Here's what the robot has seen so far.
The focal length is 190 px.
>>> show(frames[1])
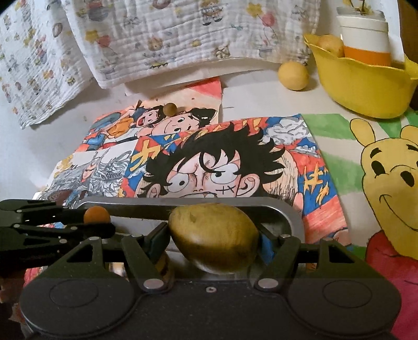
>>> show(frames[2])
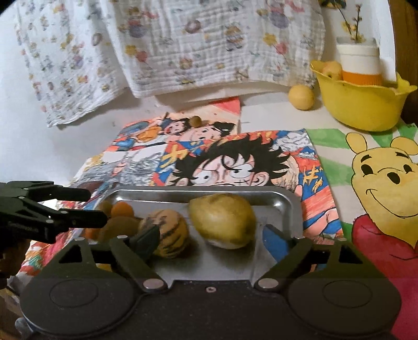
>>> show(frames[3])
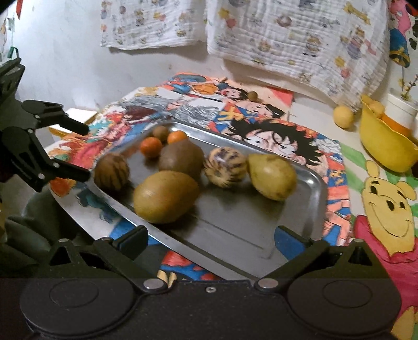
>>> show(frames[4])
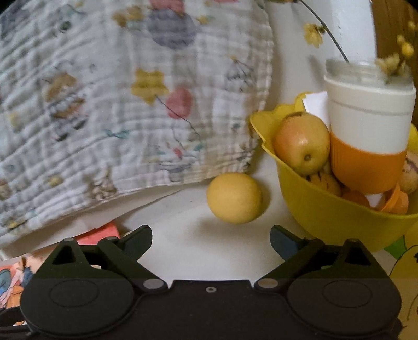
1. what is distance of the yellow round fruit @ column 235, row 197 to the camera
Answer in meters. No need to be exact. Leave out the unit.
0.19
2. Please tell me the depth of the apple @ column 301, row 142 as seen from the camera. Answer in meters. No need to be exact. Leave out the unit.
0.15
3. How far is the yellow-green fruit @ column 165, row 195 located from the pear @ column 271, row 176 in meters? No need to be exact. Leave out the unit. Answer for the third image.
0.12
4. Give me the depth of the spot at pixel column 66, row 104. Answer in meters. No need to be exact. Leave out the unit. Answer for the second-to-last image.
1.05
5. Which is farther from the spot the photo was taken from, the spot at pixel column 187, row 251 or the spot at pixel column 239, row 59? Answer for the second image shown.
spot at pixel column 239, row 59
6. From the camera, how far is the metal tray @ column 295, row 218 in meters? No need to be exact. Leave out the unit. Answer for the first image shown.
0.15
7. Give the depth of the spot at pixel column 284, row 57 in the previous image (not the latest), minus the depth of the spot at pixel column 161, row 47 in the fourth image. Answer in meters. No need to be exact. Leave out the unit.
0.27
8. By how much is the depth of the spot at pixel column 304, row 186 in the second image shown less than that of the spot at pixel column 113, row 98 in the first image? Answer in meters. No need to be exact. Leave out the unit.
0.21
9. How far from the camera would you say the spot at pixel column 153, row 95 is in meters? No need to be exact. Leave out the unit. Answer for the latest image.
0.14
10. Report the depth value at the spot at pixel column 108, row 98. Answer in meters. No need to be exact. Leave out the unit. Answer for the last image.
0.13
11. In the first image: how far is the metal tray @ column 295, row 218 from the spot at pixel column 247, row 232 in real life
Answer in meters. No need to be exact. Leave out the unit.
0.06
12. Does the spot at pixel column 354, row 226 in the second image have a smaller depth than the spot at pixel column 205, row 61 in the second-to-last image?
yes
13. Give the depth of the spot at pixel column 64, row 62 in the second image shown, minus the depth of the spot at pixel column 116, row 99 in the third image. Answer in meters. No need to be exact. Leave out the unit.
-0.40
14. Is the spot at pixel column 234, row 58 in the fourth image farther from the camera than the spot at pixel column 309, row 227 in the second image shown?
no
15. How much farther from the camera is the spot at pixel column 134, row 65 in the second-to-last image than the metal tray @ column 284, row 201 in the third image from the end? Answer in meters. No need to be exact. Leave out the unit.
0.42
